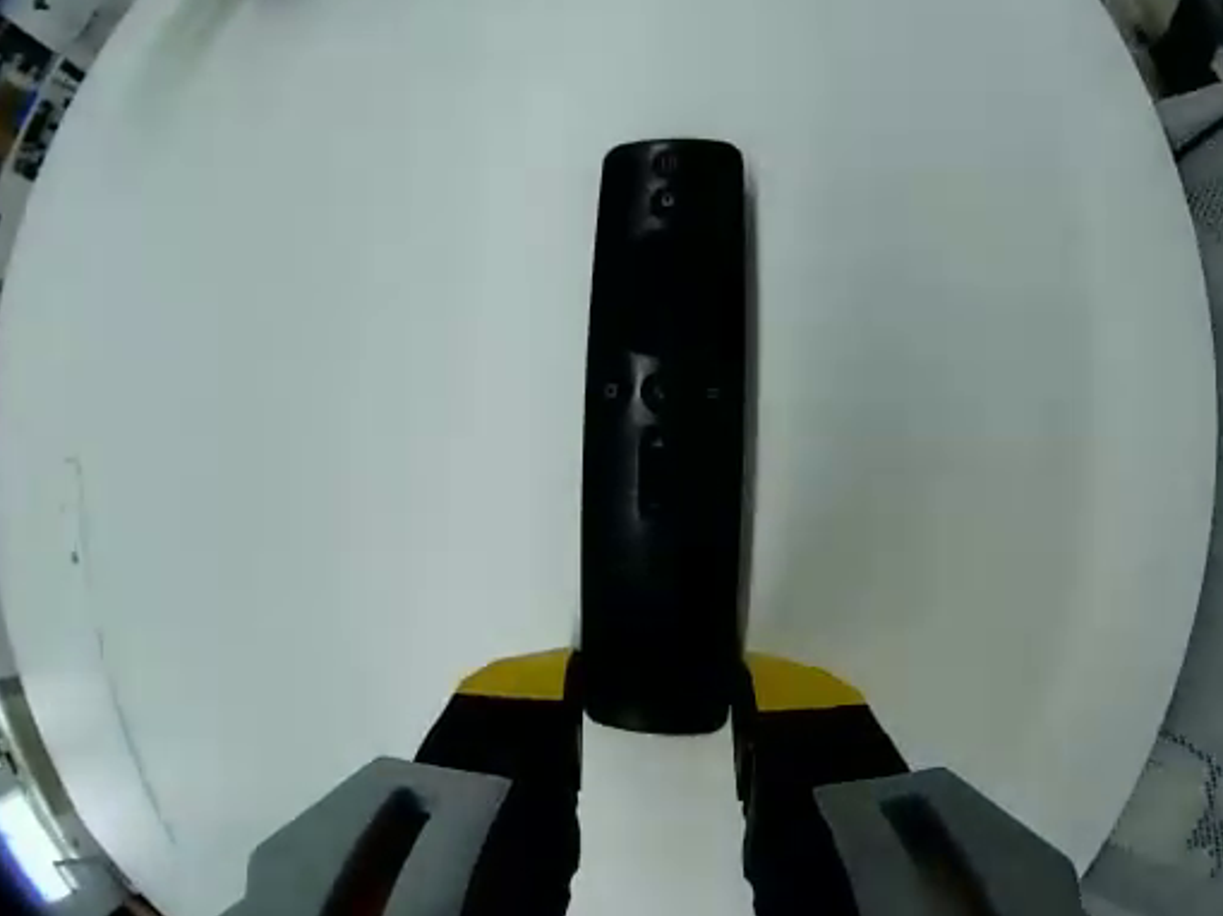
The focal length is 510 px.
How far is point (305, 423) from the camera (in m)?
0.131
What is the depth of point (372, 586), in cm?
12.7
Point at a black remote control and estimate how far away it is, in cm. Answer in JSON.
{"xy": [665, 442], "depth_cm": 11.3}
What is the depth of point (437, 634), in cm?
12.5
